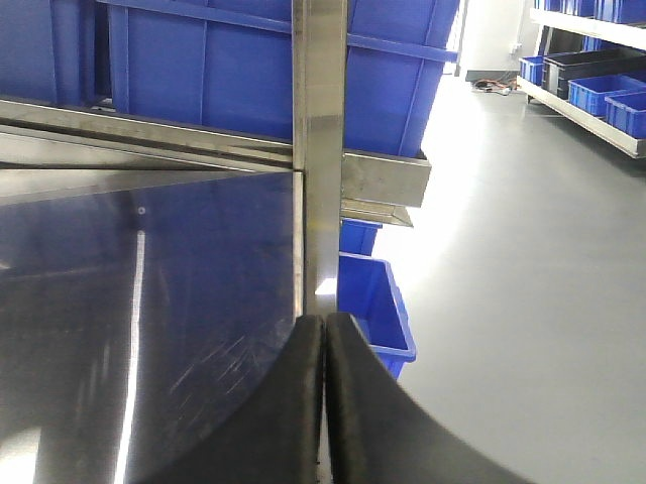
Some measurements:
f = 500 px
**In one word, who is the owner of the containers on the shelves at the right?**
Indeterminable

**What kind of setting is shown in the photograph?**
The setting is an indoor storage or work area with metal structures and shelving.

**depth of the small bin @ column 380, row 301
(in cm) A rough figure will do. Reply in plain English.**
The small bin @ column 380, row 301 sits 122 cm from the camera.

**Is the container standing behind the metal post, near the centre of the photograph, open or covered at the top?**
Open at the top

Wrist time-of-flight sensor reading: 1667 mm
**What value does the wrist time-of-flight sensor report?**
The wrist time-of-flight sensor reports 1667 mm.

